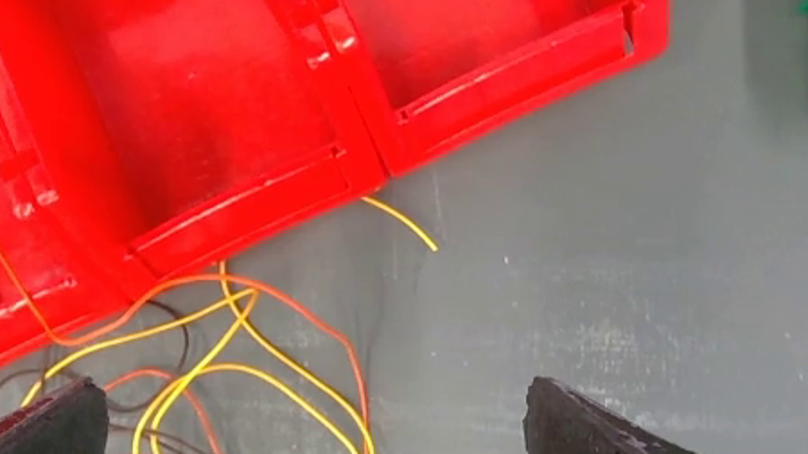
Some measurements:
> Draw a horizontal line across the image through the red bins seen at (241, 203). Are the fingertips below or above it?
below
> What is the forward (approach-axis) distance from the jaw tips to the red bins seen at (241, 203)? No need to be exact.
13 cm
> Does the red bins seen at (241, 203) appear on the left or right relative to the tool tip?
left
